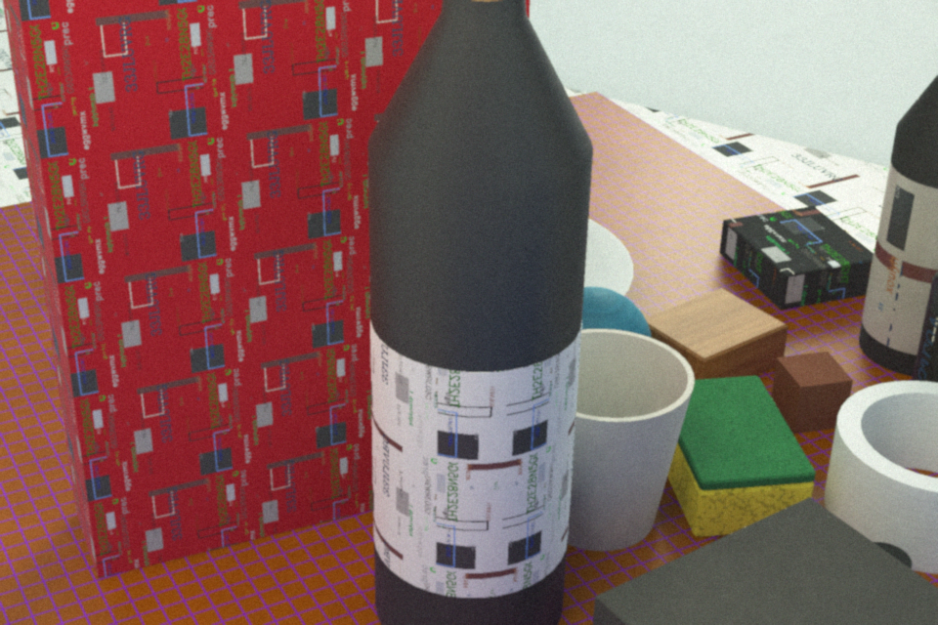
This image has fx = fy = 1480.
which nearer the cube at (810, 391) or point (140, 349): point (140, 349)
nearer item, the cup at (623, 447) vs the block at (721, 335): the cup
3D distance between the cube at (810, 391) and the cup at (623, 447): 0.167 m
